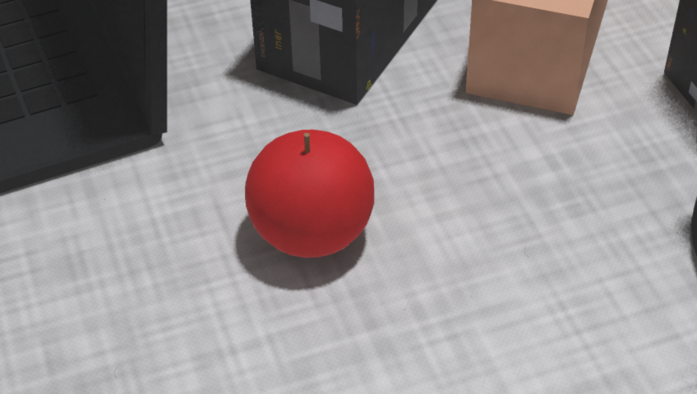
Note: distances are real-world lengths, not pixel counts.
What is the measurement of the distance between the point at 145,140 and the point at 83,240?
6.5 cm

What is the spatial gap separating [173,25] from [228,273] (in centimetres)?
18.4

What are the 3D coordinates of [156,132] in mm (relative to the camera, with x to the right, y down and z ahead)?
(-96, -32, 650)

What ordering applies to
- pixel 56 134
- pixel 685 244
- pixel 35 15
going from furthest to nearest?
pixel 35 15 → pixel 56 134 → pixel 685 244

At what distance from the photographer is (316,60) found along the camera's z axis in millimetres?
668

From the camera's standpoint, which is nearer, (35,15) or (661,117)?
(661,117)

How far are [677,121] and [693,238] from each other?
3.38 inches

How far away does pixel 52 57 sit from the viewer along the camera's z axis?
0.687 meters

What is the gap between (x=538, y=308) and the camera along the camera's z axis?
1.917 ft

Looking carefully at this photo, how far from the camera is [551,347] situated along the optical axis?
569 millimetres

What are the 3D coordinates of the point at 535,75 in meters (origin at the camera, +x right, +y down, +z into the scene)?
(0.095, -0.062, 0.658)

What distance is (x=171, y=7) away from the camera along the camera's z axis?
73.4 centimetres

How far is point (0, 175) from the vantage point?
630 mm

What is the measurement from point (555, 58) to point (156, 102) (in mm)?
199

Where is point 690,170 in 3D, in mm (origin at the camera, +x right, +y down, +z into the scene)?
(169, -13, 641)

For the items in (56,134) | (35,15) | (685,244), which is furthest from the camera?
(35,15)

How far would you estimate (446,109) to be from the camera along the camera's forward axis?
2.210 ft

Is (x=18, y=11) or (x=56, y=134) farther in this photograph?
(x=18, y=11)

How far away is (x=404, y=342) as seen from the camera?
57.2 cm

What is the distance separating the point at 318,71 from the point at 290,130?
0.035m

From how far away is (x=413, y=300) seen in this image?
58.8cm

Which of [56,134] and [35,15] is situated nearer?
[56,134]

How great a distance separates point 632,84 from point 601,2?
0.046 meters
